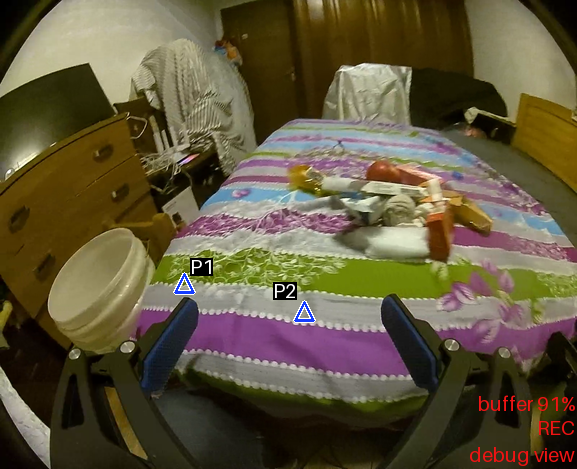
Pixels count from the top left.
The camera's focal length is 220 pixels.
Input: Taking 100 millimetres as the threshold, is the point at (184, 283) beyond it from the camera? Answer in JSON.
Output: {"estimate": true}
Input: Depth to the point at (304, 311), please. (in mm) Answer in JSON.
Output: {"estimate_mm": 222}
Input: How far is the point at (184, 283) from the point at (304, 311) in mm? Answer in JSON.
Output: {"estimate_mm": 154}
